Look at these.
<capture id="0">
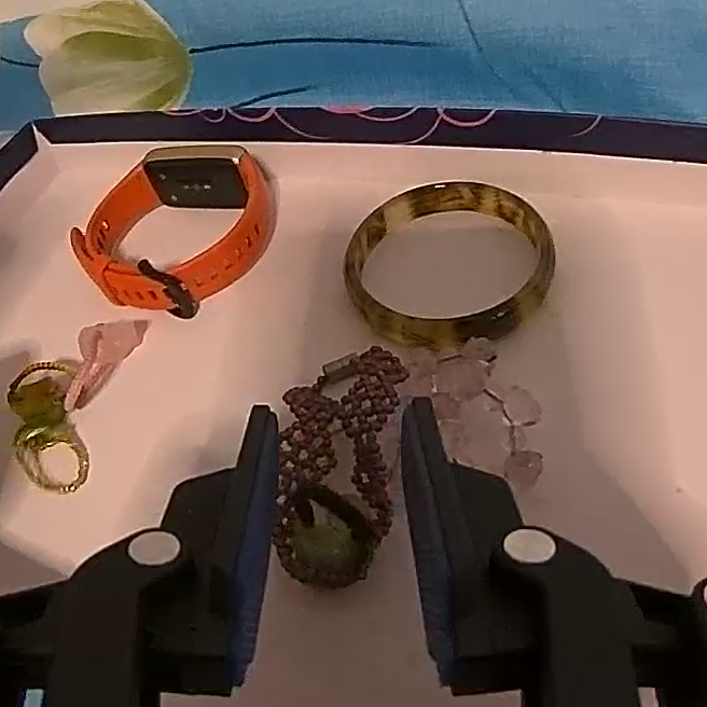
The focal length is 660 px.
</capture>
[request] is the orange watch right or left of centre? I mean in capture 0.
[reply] Left.
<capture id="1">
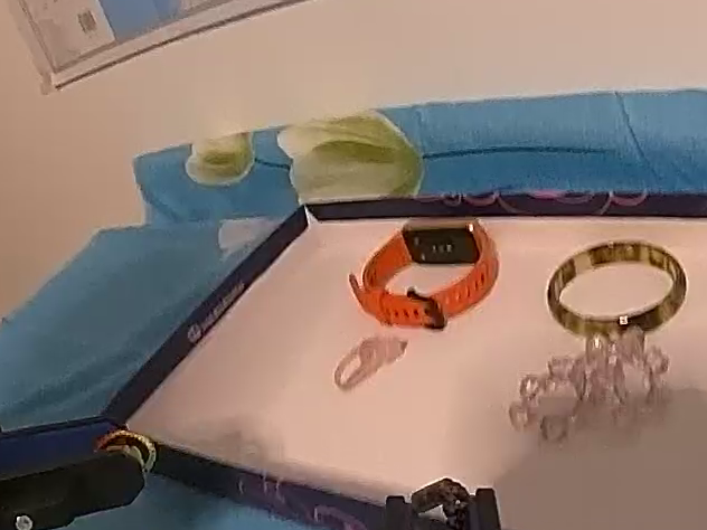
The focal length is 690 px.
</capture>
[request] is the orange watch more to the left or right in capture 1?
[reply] Right.
